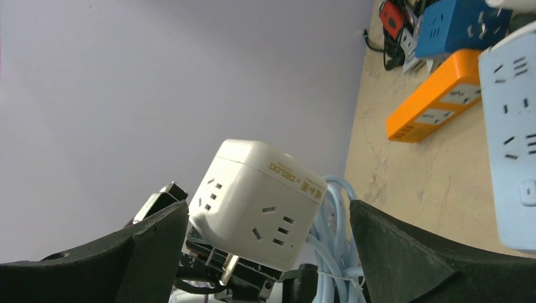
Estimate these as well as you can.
1. Suppose the left side of the image were blacked out. Would the orange block at <447, 94> be hidden?
(a) no
(b) yes
(a) no
2. If the camera image is displayed rotated a half-turn, which side, right or left, would the white DELIXI cube socket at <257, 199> be on relative to the orange block at <447, 94>?
(a) right
(b) left
(a) right
3. If you ran a tape measure from the lens to each object, which of the white DELIXI cube socket or the orange block at <447, 94> would give the larger reading?
(a) the orange block
(b) the white DELIXI cube socket
(a) the orange block
